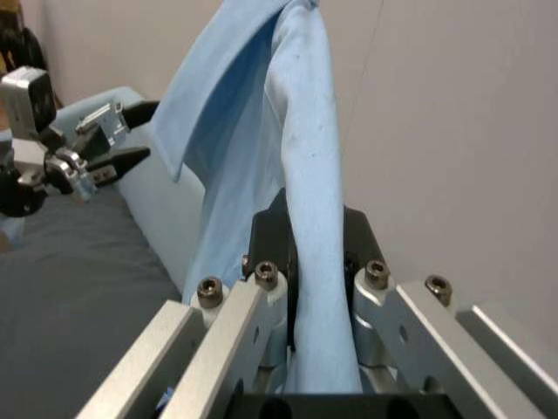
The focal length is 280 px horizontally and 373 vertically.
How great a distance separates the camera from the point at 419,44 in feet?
1.75

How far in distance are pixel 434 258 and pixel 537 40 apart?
1.003ft

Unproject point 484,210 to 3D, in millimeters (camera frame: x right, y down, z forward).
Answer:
(365, -1, 491)

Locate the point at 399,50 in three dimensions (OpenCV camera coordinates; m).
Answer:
(0.246, -0.242, 0.560)

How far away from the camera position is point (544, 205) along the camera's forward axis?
0.44 m

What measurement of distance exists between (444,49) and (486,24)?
2.49 inches

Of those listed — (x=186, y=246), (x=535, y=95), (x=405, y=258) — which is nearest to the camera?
(x=535, y=95)

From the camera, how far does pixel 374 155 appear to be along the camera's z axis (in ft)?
2.04

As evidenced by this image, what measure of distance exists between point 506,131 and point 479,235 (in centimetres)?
13.8

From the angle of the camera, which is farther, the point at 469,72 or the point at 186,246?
the point at 186,246

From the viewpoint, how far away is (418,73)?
541 mm

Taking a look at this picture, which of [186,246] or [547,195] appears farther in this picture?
[186,246]

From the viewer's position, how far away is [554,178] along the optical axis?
1.404ft

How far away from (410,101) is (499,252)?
25.8 cm

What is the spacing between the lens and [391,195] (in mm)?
601

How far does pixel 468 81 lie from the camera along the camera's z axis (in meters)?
0.49

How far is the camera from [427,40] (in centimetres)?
52.5

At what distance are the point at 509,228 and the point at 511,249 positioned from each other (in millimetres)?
27

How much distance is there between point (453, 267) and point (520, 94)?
24.1 cm

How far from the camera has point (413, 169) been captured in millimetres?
567

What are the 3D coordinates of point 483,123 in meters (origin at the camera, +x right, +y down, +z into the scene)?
(0.356, -0.114, 0.480)

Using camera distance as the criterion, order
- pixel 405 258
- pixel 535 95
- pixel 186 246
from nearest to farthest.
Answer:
pixel 535 95, pixel 405 258, pixel 186 246

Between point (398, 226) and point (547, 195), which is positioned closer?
point (547, 195)
